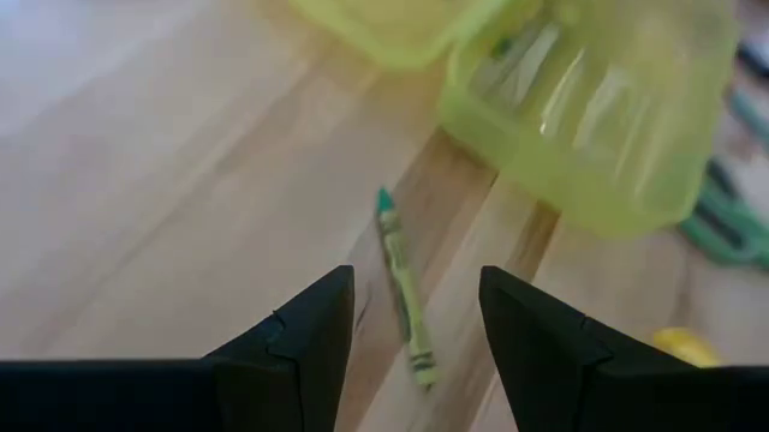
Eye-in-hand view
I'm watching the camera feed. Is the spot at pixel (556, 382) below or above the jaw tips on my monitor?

Below.

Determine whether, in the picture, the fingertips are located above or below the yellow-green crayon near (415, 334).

Above.

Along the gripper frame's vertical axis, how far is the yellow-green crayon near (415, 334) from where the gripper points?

Down: 51 millimeters.

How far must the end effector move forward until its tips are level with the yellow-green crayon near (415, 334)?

48 millimeters.

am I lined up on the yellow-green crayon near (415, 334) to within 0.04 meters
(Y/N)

N.

